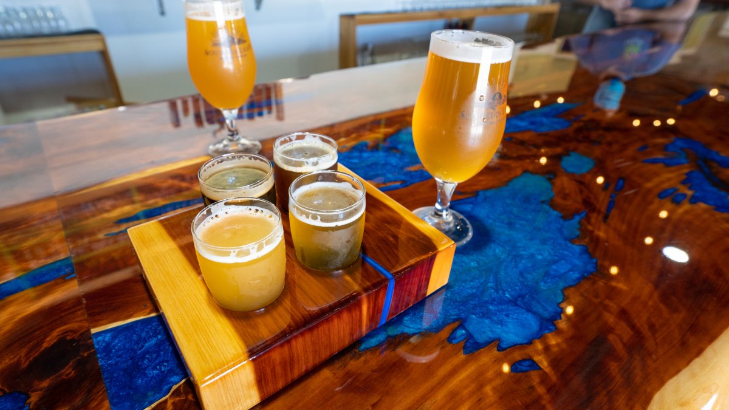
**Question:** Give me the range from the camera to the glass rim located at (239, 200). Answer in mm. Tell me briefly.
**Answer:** That's 364 millimetres.

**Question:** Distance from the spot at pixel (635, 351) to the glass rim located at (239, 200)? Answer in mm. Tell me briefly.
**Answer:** Best guess: 305 millimetres.

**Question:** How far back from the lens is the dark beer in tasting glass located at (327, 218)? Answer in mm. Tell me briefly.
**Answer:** About 353 millimetres from the camera.

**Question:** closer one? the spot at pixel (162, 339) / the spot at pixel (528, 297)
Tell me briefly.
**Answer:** the spot at pixel (162, 339)

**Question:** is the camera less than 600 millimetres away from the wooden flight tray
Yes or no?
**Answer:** yes

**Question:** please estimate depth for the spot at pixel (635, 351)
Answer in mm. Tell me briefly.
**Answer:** Around 368 millimetres.

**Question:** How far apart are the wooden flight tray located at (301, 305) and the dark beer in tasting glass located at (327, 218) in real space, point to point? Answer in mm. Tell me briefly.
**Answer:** Straight line: 61 millimetres.

